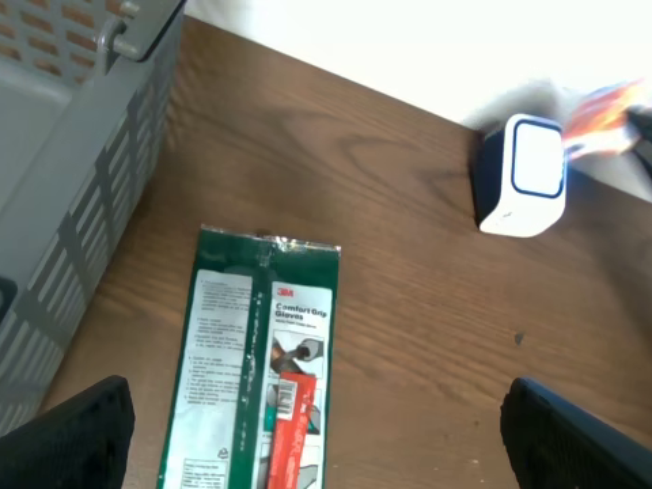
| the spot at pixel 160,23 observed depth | 10 inches |
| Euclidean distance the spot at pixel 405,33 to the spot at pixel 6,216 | 17 inches |
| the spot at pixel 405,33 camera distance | 19 inches |
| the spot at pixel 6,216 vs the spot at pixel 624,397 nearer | the spot at pixel 6,216 |
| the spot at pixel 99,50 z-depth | 9 inches |
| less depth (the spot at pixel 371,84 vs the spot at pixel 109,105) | the spot at pixel 109,105 |
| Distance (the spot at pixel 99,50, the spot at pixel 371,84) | 15 inches |
